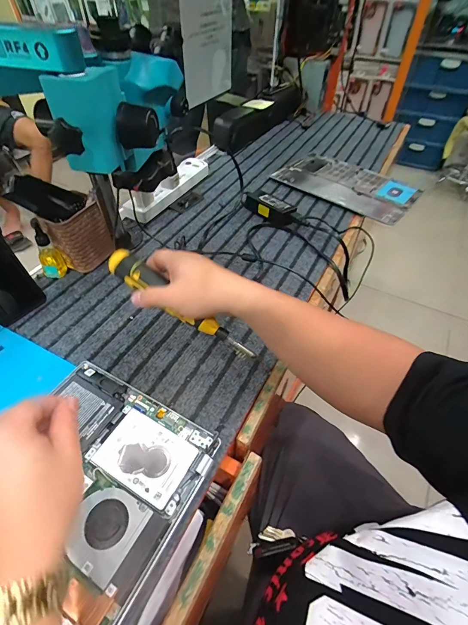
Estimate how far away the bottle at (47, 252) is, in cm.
53.6
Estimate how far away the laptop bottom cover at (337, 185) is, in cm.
77.8
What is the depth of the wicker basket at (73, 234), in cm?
55.8
